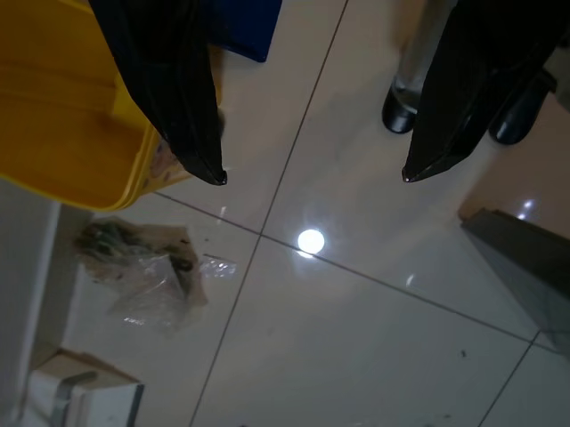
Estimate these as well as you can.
### Can you tell how far the spot at pixel 248,224 is from the camera? Round it.
29 inches

### Kindly provide the distance between the spot at pixel 386,294 and the spot at pixel 283,221. Round it.
10 inches

### Report the depth value at the spot at pixel 262,215. Round it.
29 inches

### What's the depth to the spot at pixel 321,64? Round it.
25 inches

